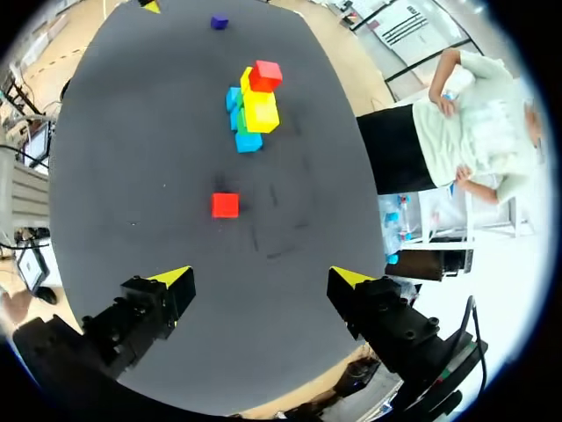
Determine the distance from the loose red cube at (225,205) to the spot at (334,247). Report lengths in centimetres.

roughly 22.6 centimetres

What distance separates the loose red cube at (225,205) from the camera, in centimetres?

roughly 23.0 centimetres

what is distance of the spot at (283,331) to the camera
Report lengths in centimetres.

roughly 27.4 centimetres

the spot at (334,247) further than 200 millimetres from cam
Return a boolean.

true

